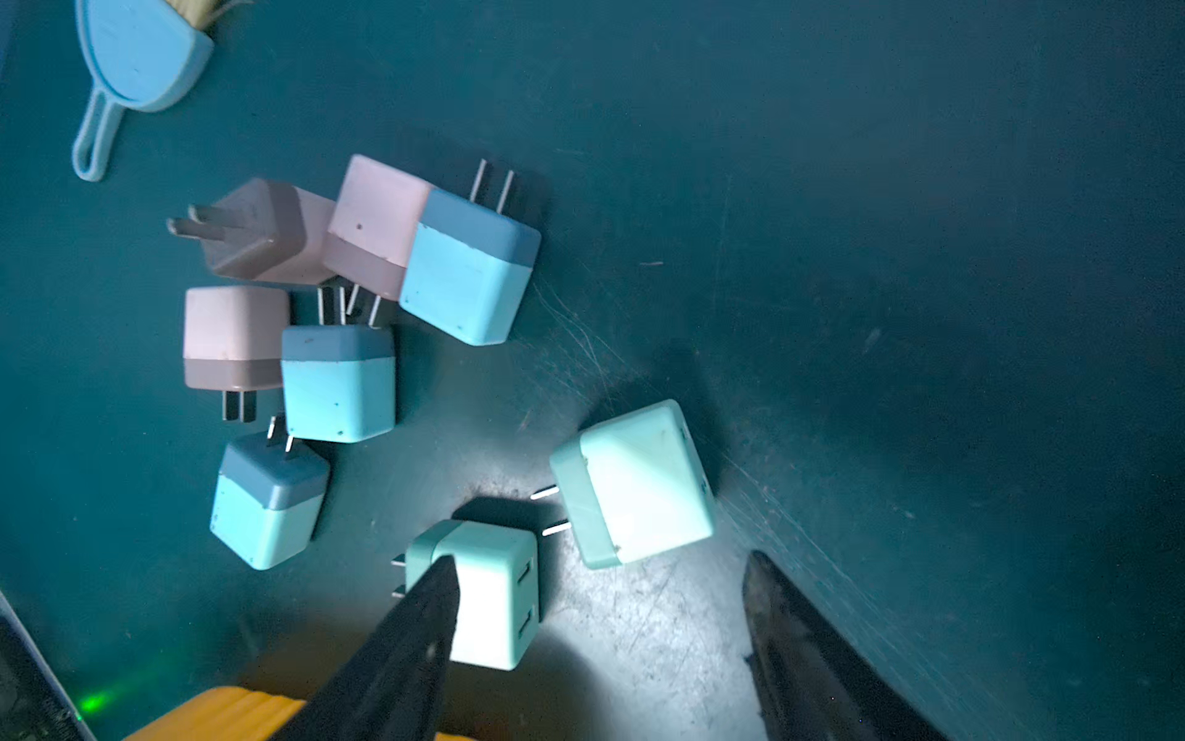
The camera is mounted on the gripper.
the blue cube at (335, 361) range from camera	16.6 centimeters.
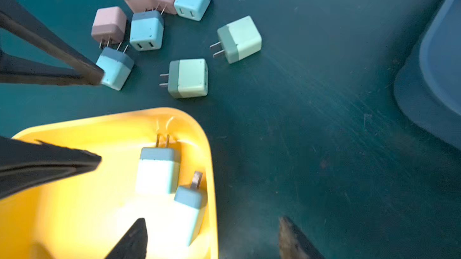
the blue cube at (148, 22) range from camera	29.9 centimeters.
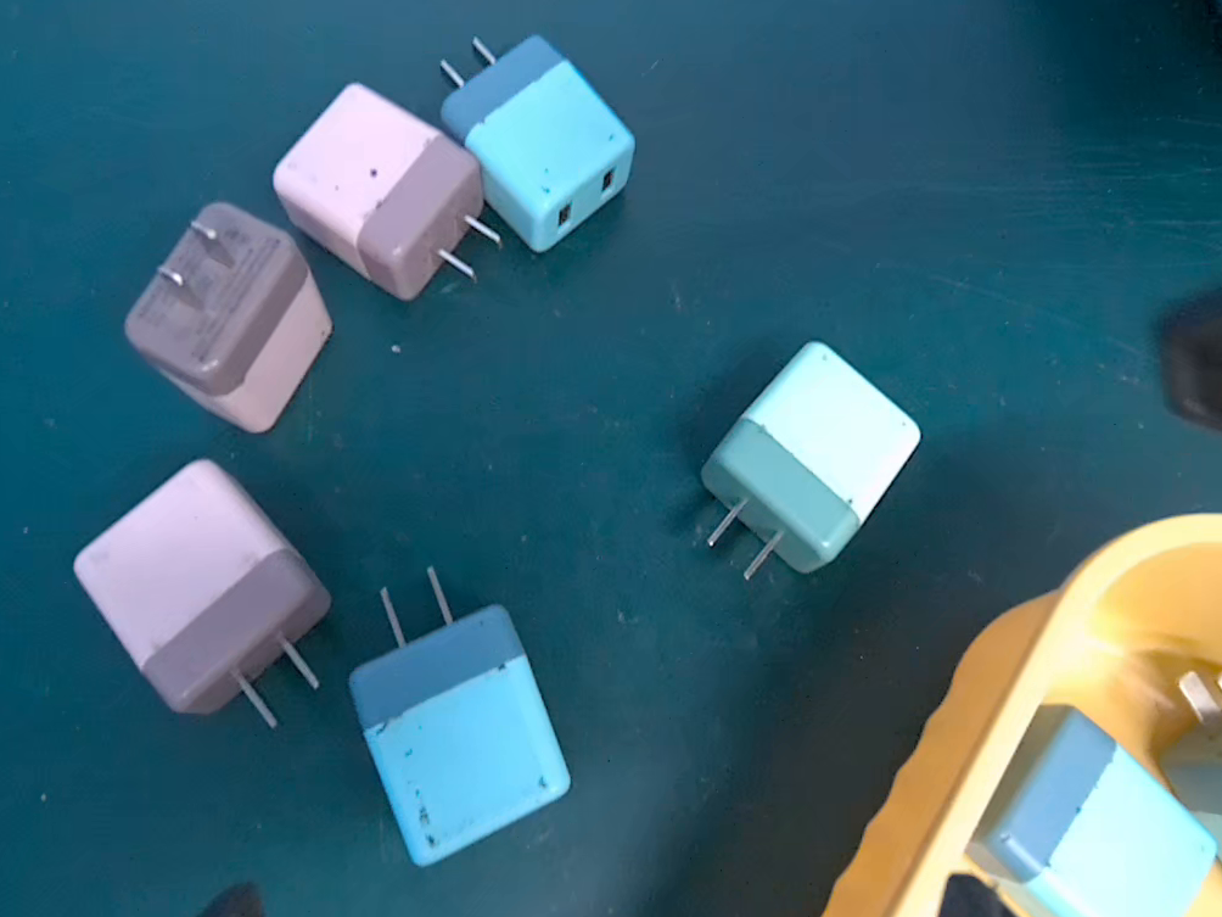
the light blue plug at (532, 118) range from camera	22.9 centimeters.
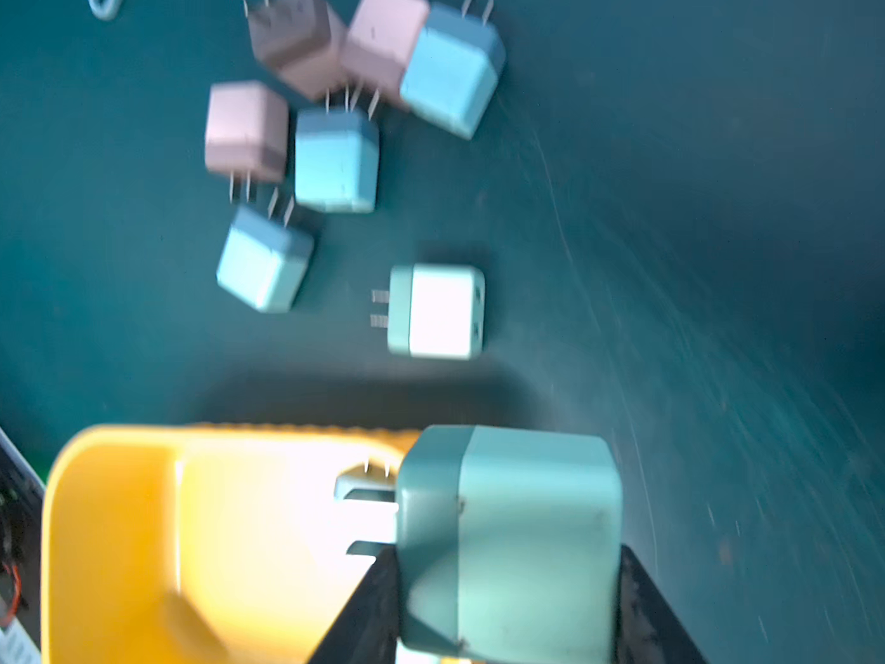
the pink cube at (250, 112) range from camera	24.6 centimeters.
